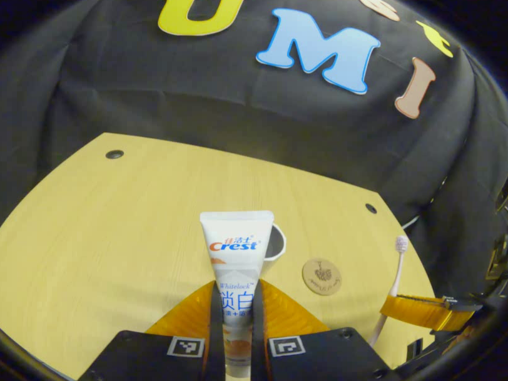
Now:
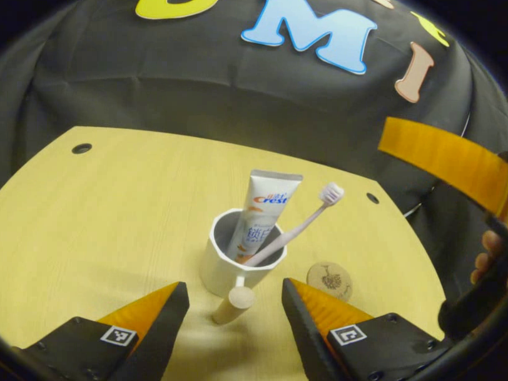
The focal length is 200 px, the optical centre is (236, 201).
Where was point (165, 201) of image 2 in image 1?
[189, 203]
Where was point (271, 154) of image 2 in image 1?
[280, 166]
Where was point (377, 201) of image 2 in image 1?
[375, 211]
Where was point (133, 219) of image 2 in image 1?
[164, 216]
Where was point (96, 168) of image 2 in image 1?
[125, 175]
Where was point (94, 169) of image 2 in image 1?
[123, 176]
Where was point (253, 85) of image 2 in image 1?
[266, 105]
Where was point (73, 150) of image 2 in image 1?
[103, 156]
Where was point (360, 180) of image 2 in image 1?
[361, 192]
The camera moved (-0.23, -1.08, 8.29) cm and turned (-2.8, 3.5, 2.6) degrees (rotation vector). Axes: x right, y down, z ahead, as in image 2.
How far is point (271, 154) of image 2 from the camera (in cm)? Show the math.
Match in image 1: (280, 166)
Lens distortion: too large to triangulate
Estimated depth: about 61.3 cm
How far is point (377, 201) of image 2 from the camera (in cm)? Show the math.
Match in image 1: (375, 211)
Lens distortion: too large to triangulate
Estimated depth: about 57.4 cm
